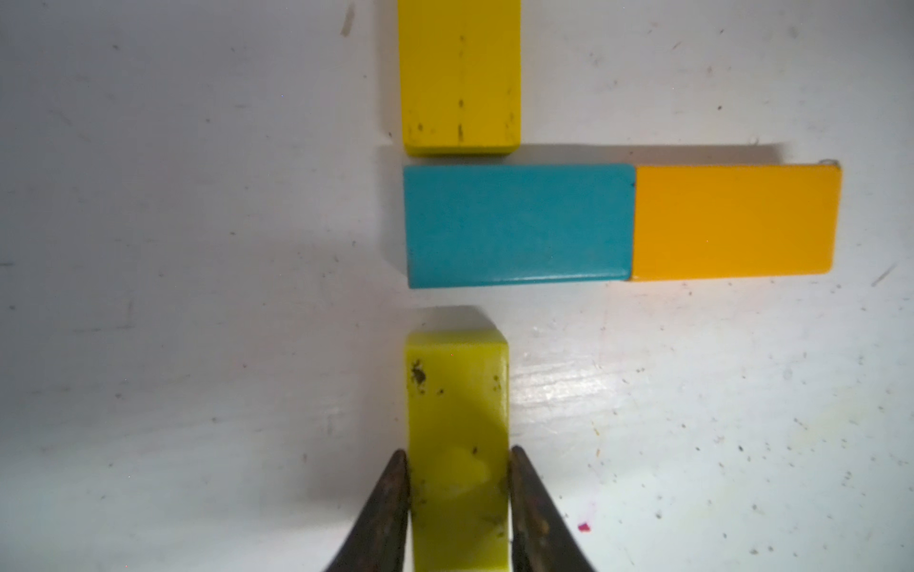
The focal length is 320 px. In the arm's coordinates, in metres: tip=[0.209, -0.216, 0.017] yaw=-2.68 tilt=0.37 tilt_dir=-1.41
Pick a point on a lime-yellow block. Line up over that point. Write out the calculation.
Lime-yellow block: pixel (457, 385)
Going straight down, the gripper lands at: (455, 461)
Gap right in the image ≈ -0.001 m
Gap up in the image ≈ 0.026 m
Image right, in the arm's axes = (cos(yaw), sin(yaw)) = (cos(-2.68), sin(-2.68)) = (-0.895, -0.445)
Image up, in the arm's axes = (-sin(yaw), cos(yaw)) = (0.445, -0.895)
Move = gap right × image right + gap up × image up = -0.001 × (-0.895, -0.445) + 0.026 × (0.445, -0.895) = (0.012, -0.023) m
New position = tip + move = (0.209, -0.216) + (0.012, -0.023) = (0.221, -0.239) m
Distance to move = √(0.012² + (-0.023)²) = 0.026 m
Lined up before moving (within 0.02 m)? 0.026 ≥ 0.02, so no
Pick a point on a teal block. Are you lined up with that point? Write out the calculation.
Teal block: pixel (517, 224)
Going straight down, the gripper lands at: (455, 461)
Gap right in the image ≈ 0.016 m
Gap up in the image ≈ 0.065 m
Image right, in the arm's axes = (cos(yaw), sin(yaw)) = (cos(-2.68), sin(-2.68)) = (-0.895, -0.445)
Image up, in the arm's axes = (-sin(yaw), cos(yaw)) = (0.445, -0.895)
Move = gap right × image right + gap up × image up = 0.016 × (-0.895, -0.445) + 0.065 × (0.445, -0.895) = (0.015, -0.065) m
New position = tip + move = (0.209, -0.216) + (0.015, -0.065) = (0.224, -0.281) m
Distance to move = √(0.015² + (-0.065)²) = 0.067 m
Lined up (within 0.02 m)? 0.067 ≥ 0.02, so no
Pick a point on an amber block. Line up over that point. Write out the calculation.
Amber block: pixel (733, 222)
Going straight down, the gripper lands at: (455, 461)
Gap right in the image ≈ 0.074 m
Gap up in the image ≈ 0.066 m
Image right, in the arm's axes = (cos(yaw), sin(yaw)) = (cos(-2.68), sin(-2.68)) = (-0.895, -0.445)
Image up, in the arm's axes = (-sin(yaw), cos(yaw)) = (0.445, -0.895)
Move = gap right × image right + gap up × image up = 0.074 × (-0.895, -0.445) + 0.066 × (0.445, -0.895) = (-0.037, -0.092) m
New position = tip + move = (0.209, -0.216) + (-0.037, -0.092) = (0.172, -0.308) m
Distance to move = √((-0.037)² + (-0.092)²) = 0.099 m
Lined up before moving (within 0.02 m)? 0.099 ≥ 0.02, so no
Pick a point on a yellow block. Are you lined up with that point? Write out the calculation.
Yellow block: pixel (459, 74)
Going straight down, the gripper lands at: (455, 461)
Gap right in the image ≈ 0.001 m
Gap up in the image ≈ 0.098 m
Image right, in the arm's axes = (cos(yaw), sin(yaw)) = (cos(-2.68), sin(-2.68)) = (-0.895, -0.445)
Image up, in the arm's axes = (-sin(yaw), cos(yaw)) = (0.445, -0.895)
Move = gap right × image right + gap up × image up = 0.001 × (-0.895, -0.445) + 0.098 × (0.445, -0.895) = (0.043, -0.088) m
New position = tip + move = (0.209, -0.216) + (0.043, -0.088) = (0.252, -0.304) m
Distance to move = √(0.043² + (-0.088)²) = 0.098 m
Lined up (within 0.02 m)? 0.098 ≥ 0.02, so no
